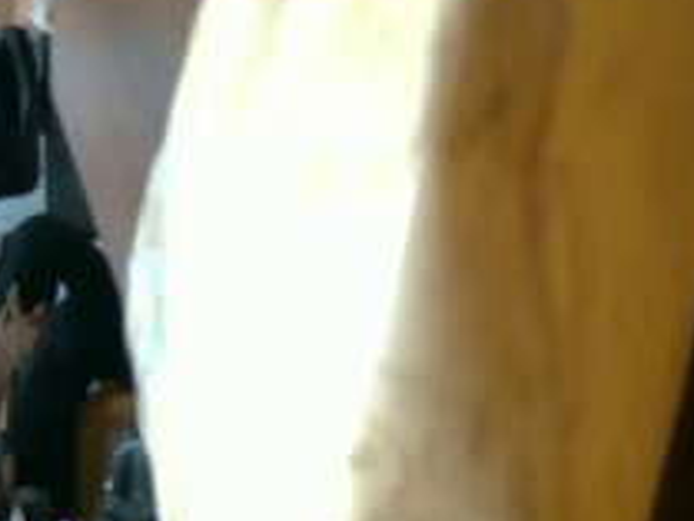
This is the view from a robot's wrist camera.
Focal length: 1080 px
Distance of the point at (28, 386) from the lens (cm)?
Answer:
~201.2 centimeters
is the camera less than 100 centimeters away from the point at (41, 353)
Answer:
No
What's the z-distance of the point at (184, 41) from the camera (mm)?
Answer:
~469 millimeters
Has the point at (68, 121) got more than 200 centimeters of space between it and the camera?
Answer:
No
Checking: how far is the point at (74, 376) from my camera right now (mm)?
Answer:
~2032 millimeters
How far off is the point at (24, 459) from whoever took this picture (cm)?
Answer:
~195.8 centimeters
